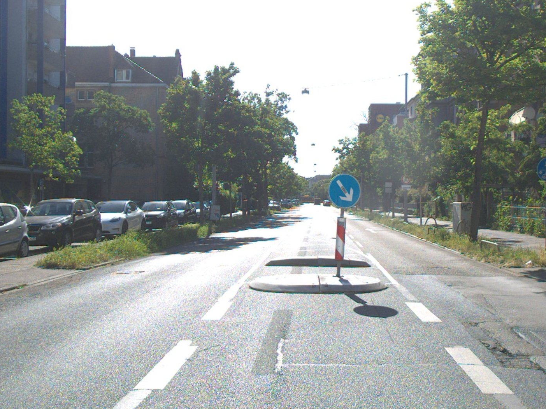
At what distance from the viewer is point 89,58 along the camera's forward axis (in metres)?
71.5

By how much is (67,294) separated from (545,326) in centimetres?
749

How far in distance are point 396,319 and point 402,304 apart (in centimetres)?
121

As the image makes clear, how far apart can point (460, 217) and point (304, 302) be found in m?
16.5

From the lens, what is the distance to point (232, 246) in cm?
2237

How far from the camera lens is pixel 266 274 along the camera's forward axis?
1326 cm

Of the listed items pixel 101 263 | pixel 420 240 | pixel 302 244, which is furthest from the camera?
pixel 420 240

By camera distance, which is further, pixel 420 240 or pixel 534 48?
pixel 420 240

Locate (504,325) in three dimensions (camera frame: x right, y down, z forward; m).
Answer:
(2.84, 1.42, 7.59)

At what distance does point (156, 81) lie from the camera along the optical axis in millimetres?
67928

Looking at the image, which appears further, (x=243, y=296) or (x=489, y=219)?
(x=489, y=219)

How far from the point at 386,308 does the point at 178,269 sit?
6.74 meters

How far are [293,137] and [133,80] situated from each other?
730 inches

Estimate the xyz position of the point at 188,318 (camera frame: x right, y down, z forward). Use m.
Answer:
(-1.11, 1.44, 8.42)

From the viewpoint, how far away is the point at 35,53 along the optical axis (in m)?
51.8

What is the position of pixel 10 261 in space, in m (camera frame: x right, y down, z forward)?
(-7.39, 1.52, 18.19)

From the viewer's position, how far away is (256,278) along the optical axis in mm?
11970

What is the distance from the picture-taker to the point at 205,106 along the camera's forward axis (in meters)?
30.6

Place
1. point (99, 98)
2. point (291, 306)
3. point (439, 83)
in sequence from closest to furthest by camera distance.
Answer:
point (291, 306) → point (439, 83) → point (99, 98)

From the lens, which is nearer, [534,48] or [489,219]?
[534,48]

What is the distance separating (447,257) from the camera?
1809 cm

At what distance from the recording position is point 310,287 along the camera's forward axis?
1049 centimetres

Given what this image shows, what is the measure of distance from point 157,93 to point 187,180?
982cm
